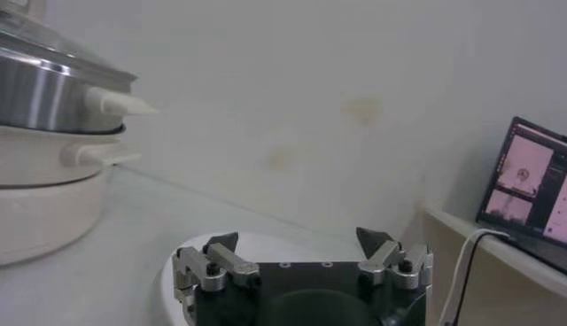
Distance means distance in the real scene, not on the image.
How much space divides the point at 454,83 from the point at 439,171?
0.698 feet

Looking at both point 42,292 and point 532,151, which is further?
point 532,151

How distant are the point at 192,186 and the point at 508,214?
732 mm

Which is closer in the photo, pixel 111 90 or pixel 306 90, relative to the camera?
pixel 111 90

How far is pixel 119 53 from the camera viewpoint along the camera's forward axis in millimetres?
652

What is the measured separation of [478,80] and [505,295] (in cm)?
48.3

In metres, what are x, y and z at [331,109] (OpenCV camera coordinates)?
(0.107, -0.137, 0.682)

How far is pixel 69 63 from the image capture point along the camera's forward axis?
270mm

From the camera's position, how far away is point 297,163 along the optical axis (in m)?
0.702

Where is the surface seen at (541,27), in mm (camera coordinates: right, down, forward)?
(596, -329, 675)

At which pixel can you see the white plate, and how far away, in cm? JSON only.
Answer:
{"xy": [267, 240], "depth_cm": 52.4}

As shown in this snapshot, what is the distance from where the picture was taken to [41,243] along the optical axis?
309 millimetres

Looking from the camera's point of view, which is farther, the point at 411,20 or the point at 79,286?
the point at 411,20

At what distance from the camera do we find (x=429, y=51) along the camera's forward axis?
0.670 meters

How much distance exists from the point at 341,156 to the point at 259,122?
212mm

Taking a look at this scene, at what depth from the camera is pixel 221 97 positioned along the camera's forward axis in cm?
66.4

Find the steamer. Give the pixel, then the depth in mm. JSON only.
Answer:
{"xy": [44, 97], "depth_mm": 259}

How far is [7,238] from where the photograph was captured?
280 mm

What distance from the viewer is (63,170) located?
0.295 m
